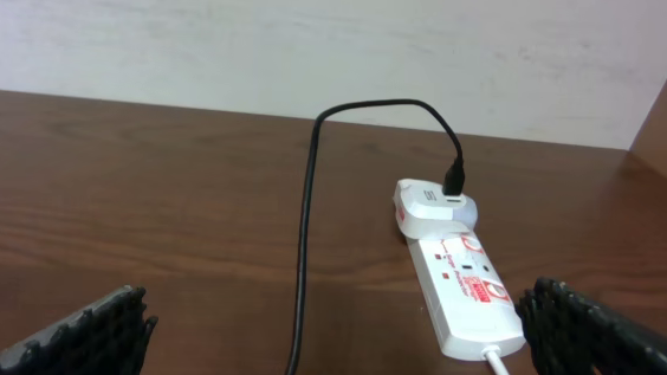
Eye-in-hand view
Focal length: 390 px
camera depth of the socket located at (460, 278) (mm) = 311
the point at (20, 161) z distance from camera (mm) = 420
